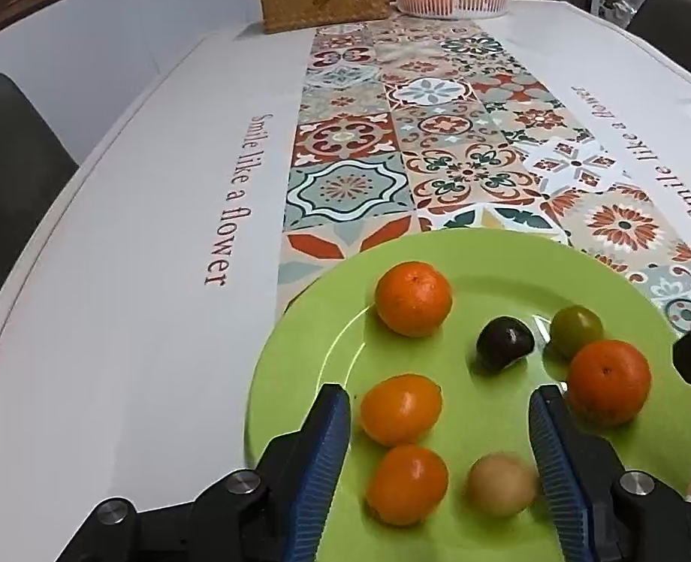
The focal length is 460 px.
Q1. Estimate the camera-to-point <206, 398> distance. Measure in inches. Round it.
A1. 10 inches

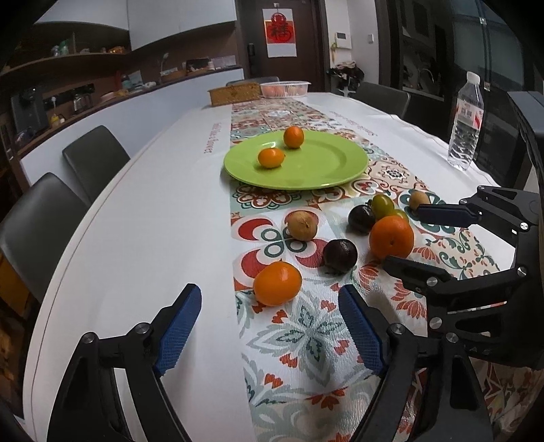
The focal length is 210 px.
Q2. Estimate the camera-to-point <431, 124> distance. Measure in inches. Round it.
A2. 66 inches

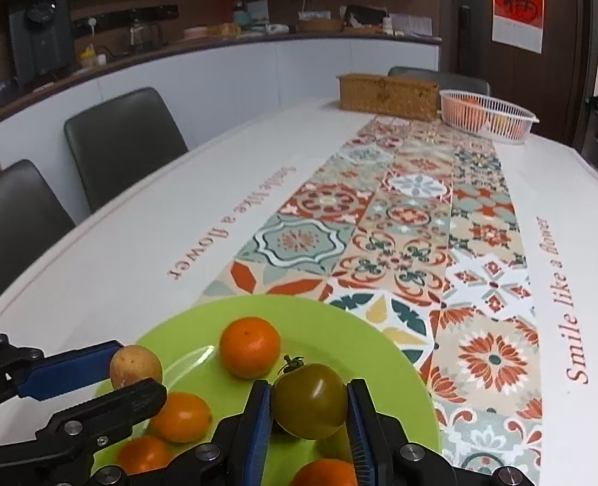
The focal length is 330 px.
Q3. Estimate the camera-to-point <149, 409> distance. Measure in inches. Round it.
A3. 5 inches

